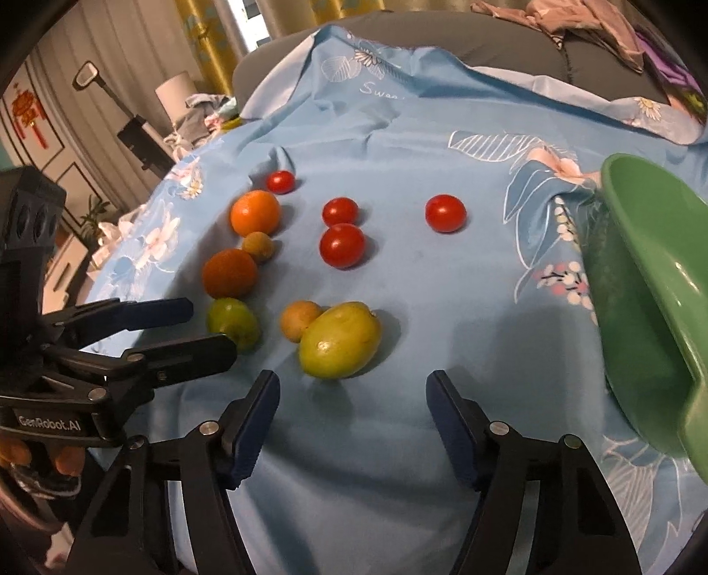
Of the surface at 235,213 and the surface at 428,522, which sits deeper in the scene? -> Farther: the surface at 235,213
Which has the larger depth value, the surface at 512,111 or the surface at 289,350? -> The farther one is the surface at 512,111.
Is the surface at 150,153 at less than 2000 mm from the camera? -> Yes.
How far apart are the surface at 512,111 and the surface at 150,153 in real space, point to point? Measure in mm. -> Looks like 1427 mm.
